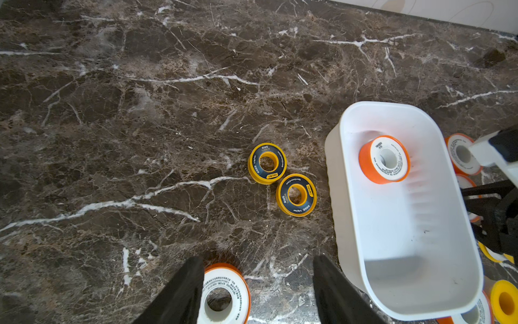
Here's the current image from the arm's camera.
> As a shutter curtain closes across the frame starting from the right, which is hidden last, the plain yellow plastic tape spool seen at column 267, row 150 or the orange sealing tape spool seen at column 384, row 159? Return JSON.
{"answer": "the plain yellow plastic tape spool"}
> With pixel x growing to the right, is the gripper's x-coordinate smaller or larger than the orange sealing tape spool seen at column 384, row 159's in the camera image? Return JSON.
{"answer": "smaller"}
